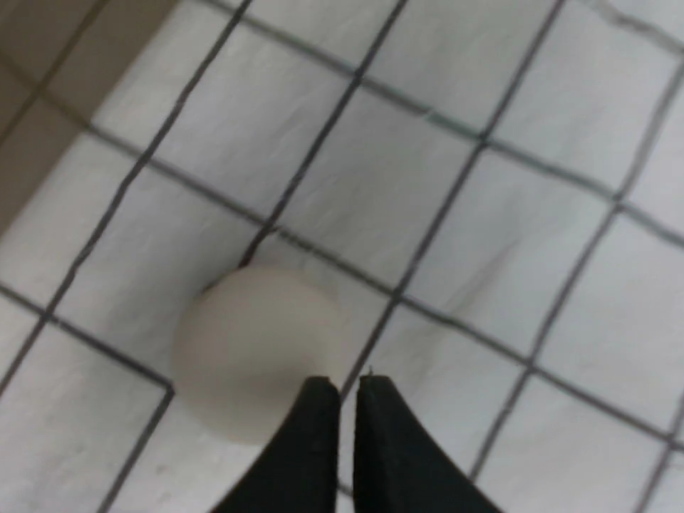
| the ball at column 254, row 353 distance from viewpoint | 0.156 meters. |
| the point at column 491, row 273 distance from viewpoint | 0.164 meters. |
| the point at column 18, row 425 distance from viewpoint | 0.157 meters. |
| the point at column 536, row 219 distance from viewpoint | 0.166 meters. |
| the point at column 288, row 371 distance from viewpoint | 0.156 meters. |
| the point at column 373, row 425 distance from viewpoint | 0.096 meters. |
